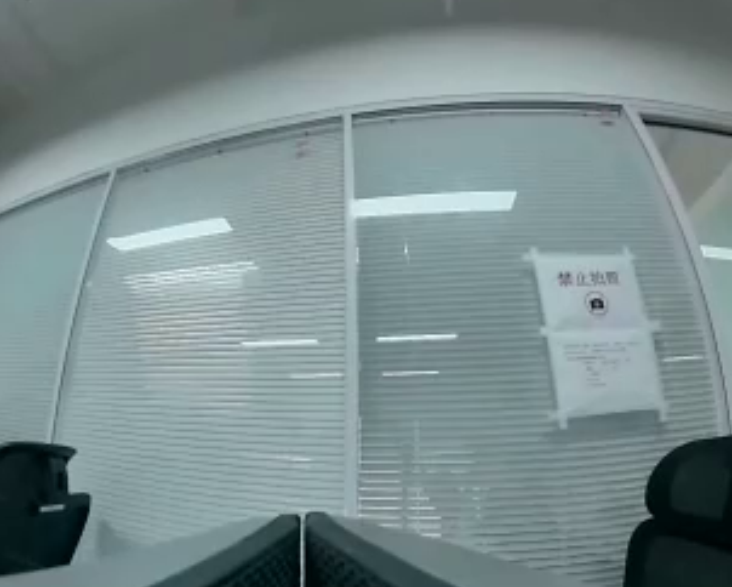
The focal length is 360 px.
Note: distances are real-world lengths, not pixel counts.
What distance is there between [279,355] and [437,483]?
544 millimetres

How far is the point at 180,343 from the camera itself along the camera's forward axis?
105.6 cm

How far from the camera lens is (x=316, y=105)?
1422mm

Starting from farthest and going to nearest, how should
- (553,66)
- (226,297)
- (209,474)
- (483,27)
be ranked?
(483,27)
(553,66)
(226,297)
(209,474)

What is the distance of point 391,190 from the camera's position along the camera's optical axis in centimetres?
120.0

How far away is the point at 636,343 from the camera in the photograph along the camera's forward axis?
0.916 m

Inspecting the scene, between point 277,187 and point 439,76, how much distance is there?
808 millimetres

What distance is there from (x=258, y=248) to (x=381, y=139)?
591 millimetres

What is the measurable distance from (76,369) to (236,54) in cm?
168.6

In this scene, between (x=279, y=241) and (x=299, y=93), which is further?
(x=299, y=93)

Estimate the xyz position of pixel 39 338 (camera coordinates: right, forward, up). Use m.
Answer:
(-1.303, 1.130, -0.146)

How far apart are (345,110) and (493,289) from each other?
87.9cm

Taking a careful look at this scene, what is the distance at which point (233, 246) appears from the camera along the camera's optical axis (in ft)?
3.883

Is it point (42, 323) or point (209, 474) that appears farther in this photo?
point (42, 323)

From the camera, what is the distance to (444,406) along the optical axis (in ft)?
2.968

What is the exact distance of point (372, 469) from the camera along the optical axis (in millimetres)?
852

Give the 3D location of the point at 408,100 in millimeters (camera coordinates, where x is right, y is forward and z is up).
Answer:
(172, 1349, 728)

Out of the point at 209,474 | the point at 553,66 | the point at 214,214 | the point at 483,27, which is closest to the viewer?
the point at 209,474

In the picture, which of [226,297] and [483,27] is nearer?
[226,297]

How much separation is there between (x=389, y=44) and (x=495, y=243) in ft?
3.626

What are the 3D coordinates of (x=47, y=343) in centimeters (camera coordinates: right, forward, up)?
(-124.5, 111.6, -16.4)

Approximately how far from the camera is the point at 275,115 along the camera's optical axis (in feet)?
4.695

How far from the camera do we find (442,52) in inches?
58.41
